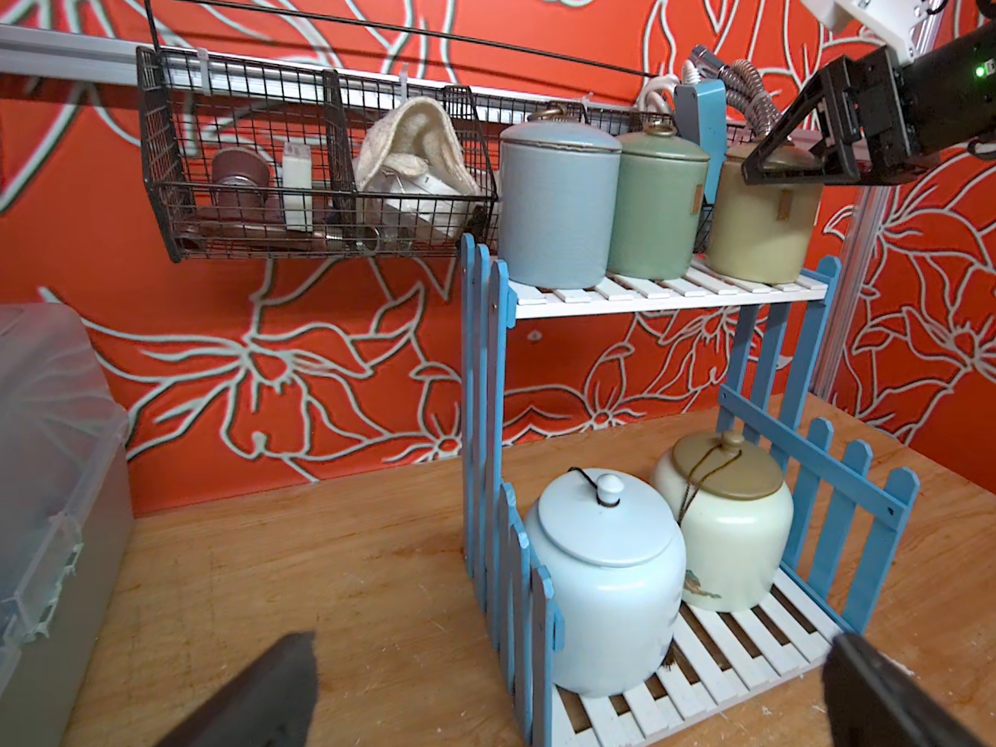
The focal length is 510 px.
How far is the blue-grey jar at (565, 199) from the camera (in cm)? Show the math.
Actual size ≈ 7.1 cm
Endpoints: (502, 196), (614, 202)
Size in the image = sqrt((614 - 502)^2 + (202 - 196)^2) = 112 px
Distance from the camera = focal length * actual size / size in the image = 510 * 7.1 / 112 = 32.3 cm
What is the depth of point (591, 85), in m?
0.583
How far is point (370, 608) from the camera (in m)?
0.437
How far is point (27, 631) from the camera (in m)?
0.271
